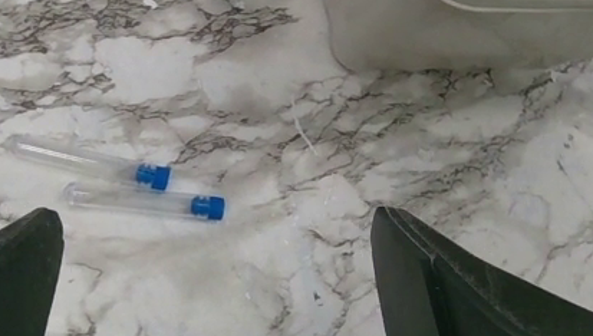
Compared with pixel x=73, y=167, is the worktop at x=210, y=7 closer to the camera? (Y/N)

N

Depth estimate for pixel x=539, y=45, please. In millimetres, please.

363

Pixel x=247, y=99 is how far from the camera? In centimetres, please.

36.5

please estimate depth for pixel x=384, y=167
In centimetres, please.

38.4

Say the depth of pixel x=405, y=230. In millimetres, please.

127

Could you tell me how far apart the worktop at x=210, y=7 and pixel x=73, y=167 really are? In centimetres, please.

12.8

